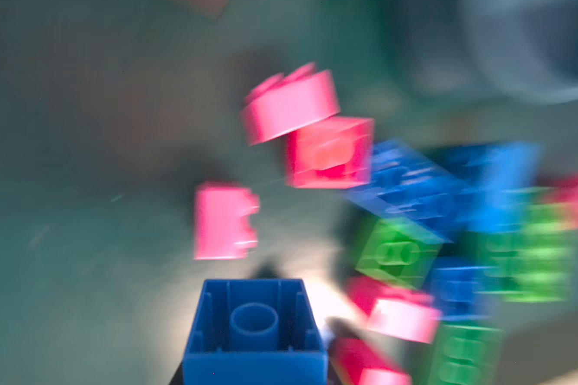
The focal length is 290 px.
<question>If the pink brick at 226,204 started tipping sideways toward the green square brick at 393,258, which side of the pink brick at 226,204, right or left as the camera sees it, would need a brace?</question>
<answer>right</answer>
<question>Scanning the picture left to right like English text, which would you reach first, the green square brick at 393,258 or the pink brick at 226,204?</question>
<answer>the pink brick</answer>
